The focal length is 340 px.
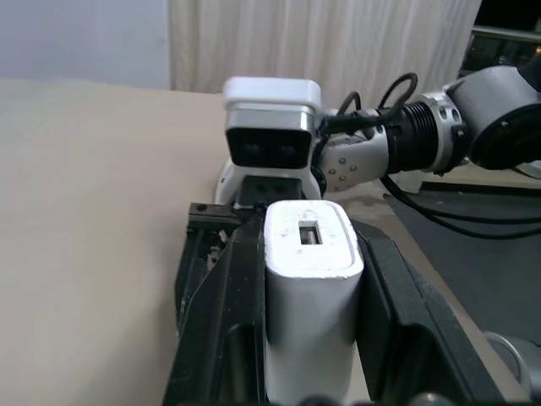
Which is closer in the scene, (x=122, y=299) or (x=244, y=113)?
(x=244, y=113)

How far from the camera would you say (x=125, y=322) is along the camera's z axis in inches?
7.03

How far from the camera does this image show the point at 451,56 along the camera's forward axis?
3.983 feet

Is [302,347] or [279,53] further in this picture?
[279,53]

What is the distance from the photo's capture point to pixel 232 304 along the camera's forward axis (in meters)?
0.061

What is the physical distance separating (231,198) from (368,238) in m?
0.143

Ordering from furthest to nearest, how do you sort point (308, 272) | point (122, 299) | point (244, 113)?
point (122, 299)
point (244, 113)
point (308, 272)

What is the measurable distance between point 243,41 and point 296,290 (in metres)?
1.074

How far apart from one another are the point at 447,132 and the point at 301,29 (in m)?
0.907

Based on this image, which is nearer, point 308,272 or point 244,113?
point 308,272

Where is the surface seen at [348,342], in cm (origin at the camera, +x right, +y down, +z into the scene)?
(1.8, 3.3, 7.7)

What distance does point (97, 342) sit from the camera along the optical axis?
167mm

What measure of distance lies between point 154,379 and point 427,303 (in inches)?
5.47

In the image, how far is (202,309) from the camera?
0.207ft

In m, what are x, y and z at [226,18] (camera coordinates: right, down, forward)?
(-0.129, -0.549, 0.973)

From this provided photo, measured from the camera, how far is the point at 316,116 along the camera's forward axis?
0.519 feet

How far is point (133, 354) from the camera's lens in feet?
0.536

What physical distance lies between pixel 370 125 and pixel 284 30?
96.4 centimetres

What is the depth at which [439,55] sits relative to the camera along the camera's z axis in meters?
1.195

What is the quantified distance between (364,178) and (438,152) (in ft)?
0.199

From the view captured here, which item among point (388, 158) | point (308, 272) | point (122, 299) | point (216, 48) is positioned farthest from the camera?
point (216, 48)

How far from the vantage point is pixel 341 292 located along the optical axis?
7.0 cm

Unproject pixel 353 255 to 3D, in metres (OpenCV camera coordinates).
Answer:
(0.019, 0.011, 0.074)
